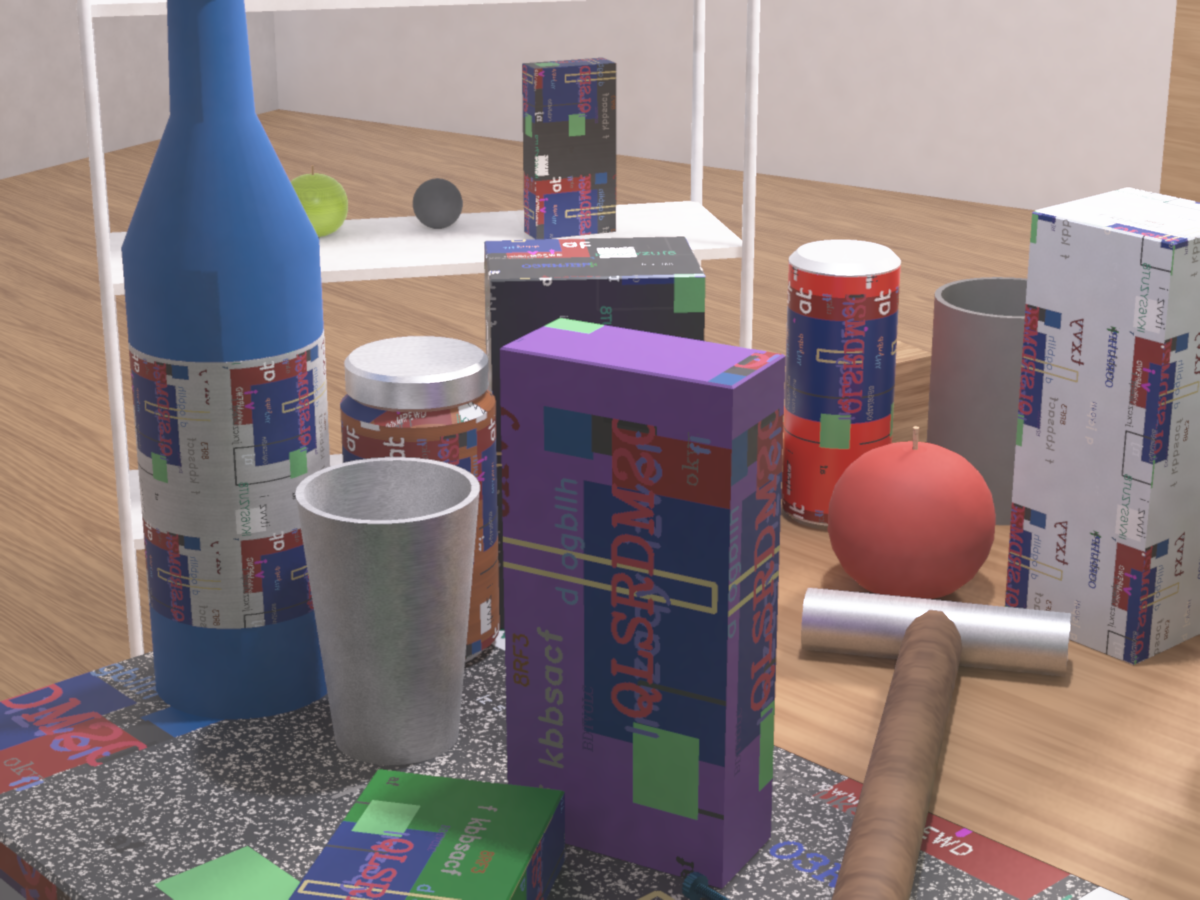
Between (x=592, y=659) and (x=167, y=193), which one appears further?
(x=167, y=193)

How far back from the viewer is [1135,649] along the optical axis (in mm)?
906

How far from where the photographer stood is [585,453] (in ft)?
2.353

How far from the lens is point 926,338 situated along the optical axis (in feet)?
12.337

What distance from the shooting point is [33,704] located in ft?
2.879

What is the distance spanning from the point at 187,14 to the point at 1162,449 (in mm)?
422

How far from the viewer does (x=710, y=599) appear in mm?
710

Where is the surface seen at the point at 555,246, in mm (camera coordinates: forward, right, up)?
(940, -19, 89)

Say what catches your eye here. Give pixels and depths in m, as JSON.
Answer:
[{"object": "can", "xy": [836, 367], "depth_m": 1.019}, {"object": "box", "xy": [643, 589], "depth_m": 0.722}]

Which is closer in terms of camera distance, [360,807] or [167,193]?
[360,807]

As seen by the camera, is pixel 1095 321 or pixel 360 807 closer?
pixel 360 807

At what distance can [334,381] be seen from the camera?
3538 mm

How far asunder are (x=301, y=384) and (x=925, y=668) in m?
0.268

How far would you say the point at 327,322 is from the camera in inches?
151.74

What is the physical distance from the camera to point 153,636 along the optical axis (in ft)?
2.878

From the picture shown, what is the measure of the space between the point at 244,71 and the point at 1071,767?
0.410 meters

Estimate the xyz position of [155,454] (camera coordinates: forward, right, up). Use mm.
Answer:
(836, -172, -2)

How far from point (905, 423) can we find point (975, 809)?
0.388 meters
